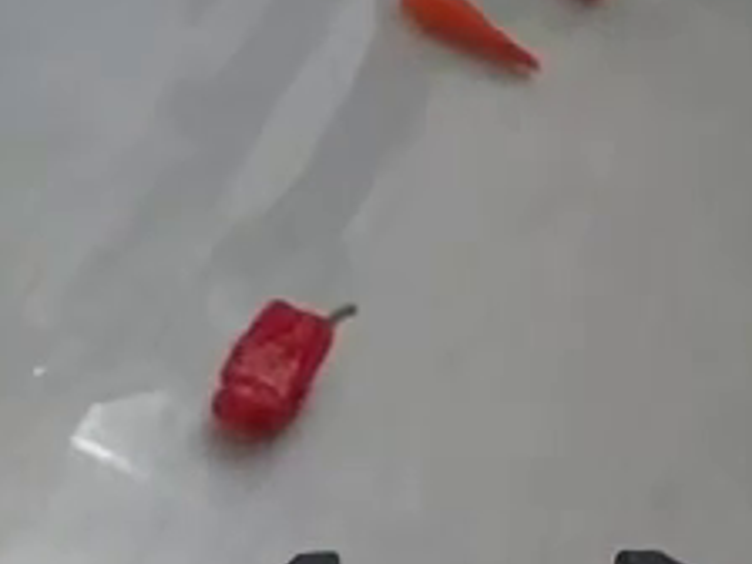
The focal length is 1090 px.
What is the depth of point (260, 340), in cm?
27.3
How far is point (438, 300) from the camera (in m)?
0.330
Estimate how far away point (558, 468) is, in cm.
31.2
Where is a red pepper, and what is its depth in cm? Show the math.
Pixel: (270, 370)
Edge pixels: (238, 433), (301, 311)
Apparent size = √((301 − 238)² + (433 − 311)²) = 137 px
True size ≈ 3.6 cm
Distance = focal length × true size ÷ apparent size = 1090 × 3.6 ÷ 137 = 28.6 cm
